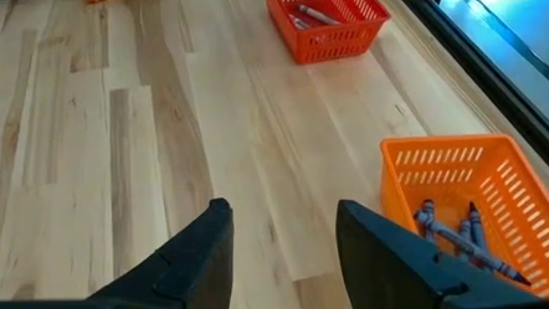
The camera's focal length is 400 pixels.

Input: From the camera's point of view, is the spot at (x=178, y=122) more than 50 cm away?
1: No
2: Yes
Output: 1
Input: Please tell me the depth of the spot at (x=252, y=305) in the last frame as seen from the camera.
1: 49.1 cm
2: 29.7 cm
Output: 2
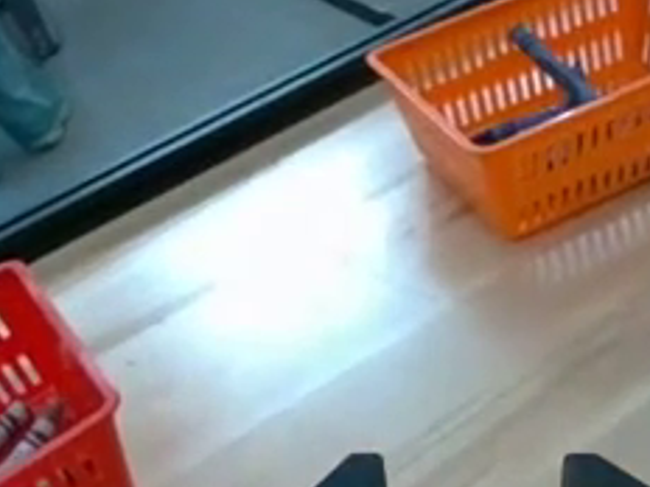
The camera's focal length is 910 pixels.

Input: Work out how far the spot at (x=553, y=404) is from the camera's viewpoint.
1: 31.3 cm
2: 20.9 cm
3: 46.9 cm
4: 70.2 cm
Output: 1
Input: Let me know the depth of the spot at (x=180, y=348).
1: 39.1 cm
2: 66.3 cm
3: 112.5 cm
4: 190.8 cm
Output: 1
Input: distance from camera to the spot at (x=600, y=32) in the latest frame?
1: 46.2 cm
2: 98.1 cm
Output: 1
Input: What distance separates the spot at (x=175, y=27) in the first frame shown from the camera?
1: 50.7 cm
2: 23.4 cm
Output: 1
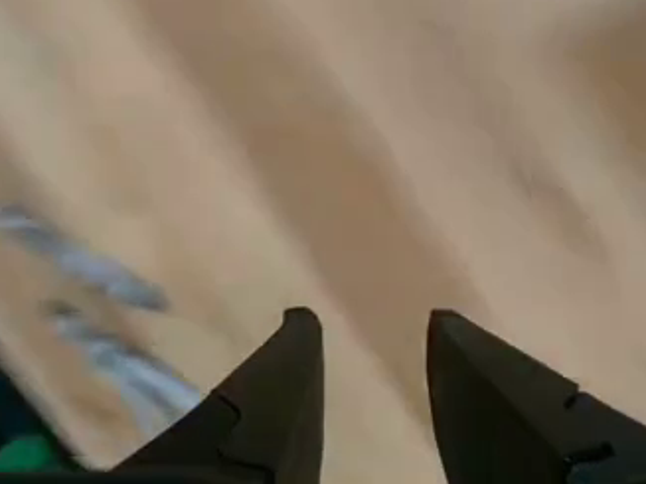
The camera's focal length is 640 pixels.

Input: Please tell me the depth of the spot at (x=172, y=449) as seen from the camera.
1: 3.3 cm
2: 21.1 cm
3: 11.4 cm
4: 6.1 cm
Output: 4
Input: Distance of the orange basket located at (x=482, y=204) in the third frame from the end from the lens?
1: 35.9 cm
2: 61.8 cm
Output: 1
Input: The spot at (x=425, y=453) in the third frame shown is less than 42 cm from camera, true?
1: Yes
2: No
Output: 1
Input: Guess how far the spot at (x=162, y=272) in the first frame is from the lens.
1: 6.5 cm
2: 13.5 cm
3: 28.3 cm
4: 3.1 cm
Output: 1
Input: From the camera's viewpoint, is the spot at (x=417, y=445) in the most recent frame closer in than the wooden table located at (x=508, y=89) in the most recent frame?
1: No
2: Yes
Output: 1
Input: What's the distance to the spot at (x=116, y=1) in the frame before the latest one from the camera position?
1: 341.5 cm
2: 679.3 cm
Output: 1
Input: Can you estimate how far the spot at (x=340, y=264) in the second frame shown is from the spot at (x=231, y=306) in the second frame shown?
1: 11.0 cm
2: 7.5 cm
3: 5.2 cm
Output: 3
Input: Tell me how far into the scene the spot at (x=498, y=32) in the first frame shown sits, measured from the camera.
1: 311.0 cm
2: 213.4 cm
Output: 2
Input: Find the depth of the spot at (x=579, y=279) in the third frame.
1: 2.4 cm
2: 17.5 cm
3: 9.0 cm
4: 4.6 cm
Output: 2
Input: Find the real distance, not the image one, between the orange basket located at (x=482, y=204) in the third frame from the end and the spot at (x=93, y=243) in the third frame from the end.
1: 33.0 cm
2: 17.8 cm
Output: 1
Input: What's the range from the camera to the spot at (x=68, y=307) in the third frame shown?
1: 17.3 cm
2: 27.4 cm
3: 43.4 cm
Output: 2
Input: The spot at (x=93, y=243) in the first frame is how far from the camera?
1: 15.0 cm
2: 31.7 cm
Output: 2
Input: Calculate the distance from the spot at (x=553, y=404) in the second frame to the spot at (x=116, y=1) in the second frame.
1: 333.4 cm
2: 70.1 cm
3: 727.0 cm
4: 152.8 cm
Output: 1
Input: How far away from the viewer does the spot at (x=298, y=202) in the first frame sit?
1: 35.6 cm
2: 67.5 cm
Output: 1
